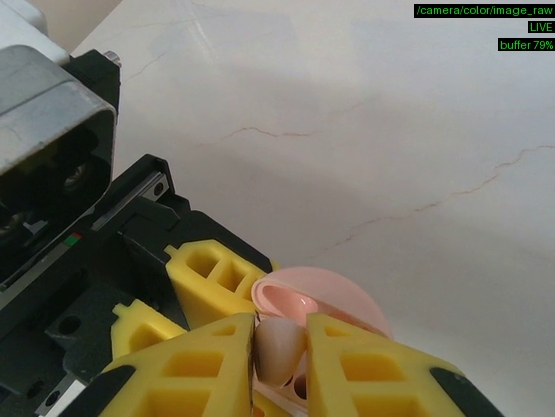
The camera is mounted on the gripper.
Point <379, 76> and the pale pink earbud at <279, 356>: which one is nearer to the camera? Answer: The pale pink earbud at <279, 356>
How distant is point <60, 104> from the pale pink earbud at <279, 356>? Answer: Roughly 2.9 inches
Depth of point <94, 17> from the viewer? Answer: Roughly 24.8 inches
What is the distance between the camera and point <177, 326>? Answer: Roughly 4.2 inches
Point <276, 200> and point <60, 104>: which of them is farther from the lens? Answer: Point <276, 200>
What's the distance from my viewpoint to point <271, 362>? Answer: Roughly 3.2 inches
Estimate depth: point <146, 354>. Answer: Roughly 2.6 inches
